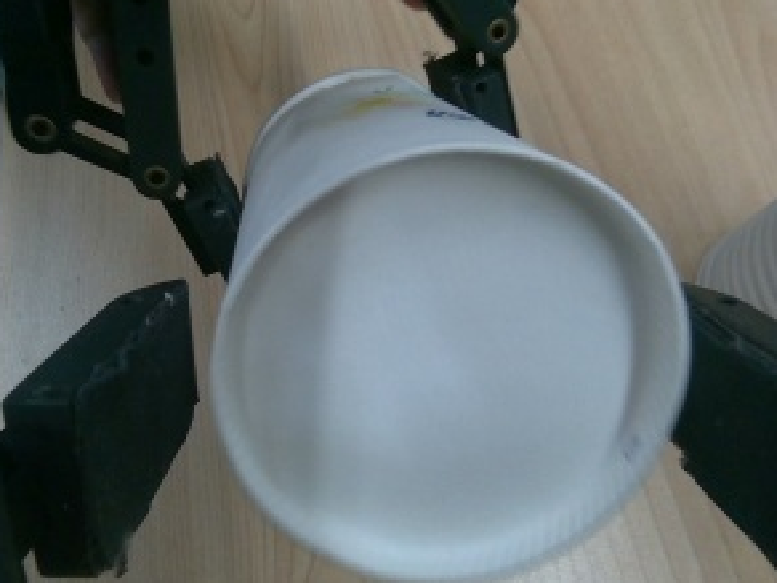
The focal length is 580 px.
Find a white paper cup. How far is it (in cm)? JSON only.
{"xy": [381, 339], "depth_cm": 8.5}
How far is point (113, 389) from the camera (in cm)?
6.7
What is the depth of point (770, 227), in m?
0.18
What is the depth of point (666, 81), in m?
0.25
